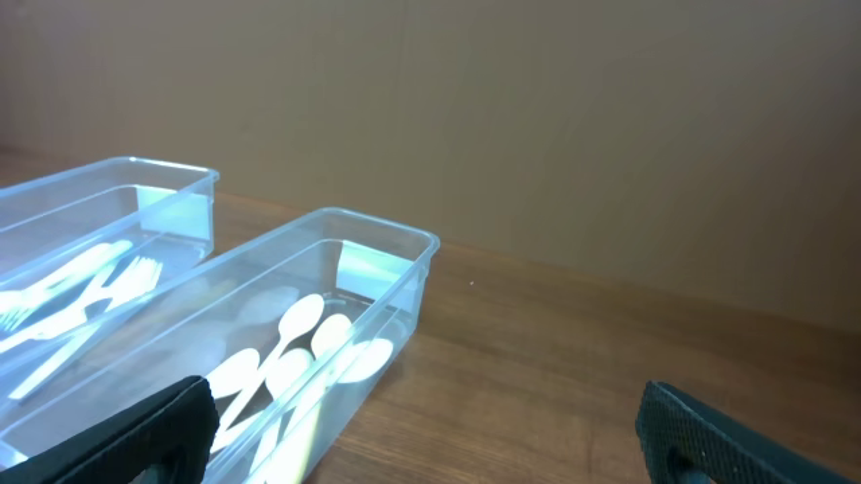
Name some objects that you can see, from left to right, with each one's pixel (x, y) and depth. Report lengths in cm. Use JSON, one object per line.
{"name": "clear plastic bin", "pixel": [77, 245], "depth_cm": 44.3}
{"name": "white plastic fork", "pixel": [141, 274], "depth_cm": 44.9}
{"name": "white plastic spoon", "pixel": [228, 378], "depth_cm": 33.3}
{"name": "white plastic spoon", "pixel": [291, 366], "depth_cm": 35.2}
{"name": "white plastic spoon", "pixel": [306, 313], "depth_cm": 41.2}
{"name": "white plastic spoon", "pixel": [335, 330], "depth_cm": 38.5}
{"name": "clear plastic bin", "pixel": [371, 272], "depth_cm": 44.8}

